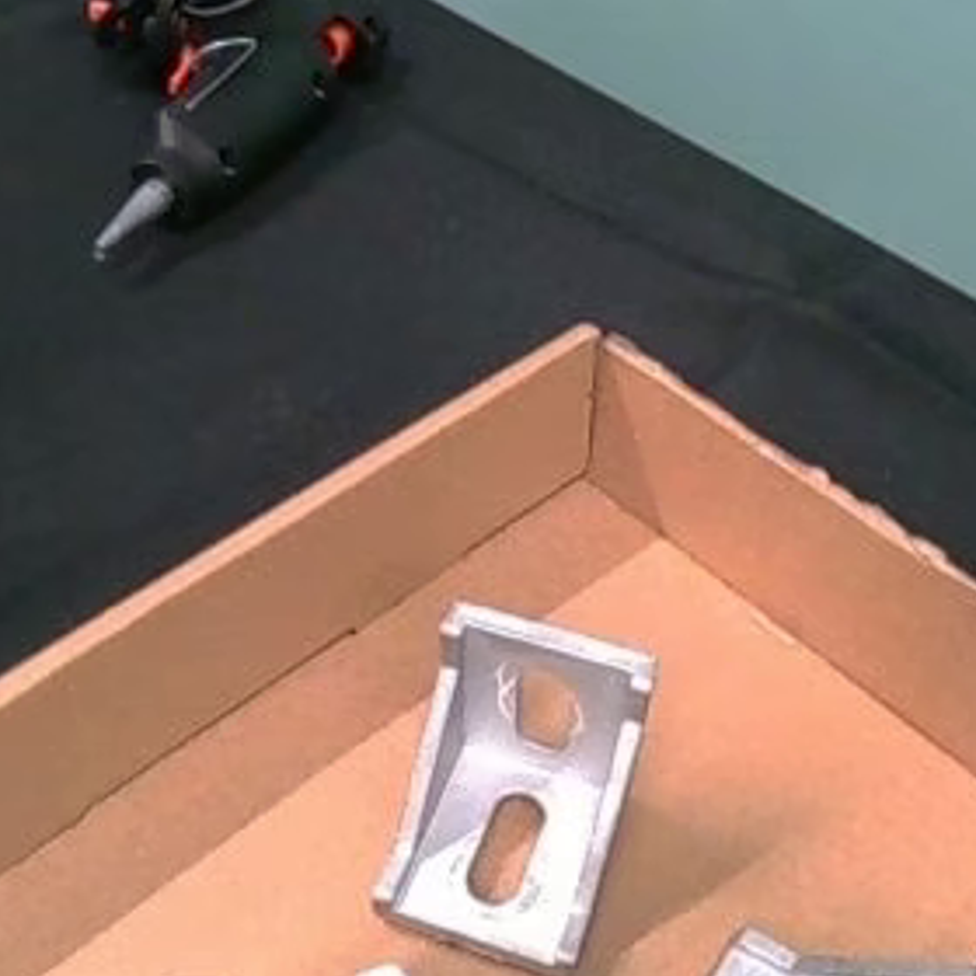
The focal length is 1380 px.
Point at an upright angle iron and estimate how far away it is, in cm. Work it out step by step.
Position in the image: (510, 789)
Edge pixels: (476, 946), (556, 629)
Size in the image = sqrt((556 - 476)^2 + (946 - 629)^2) = 327 px
Real size: about 5.5 cm
Distance = focal length * real size / size in the image = 1380 * 5.5 / 327 = 23.2 cm
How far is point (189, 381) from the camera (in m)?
0.327
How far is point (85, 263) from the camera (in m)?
0.355
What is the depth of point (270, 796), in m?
0.252
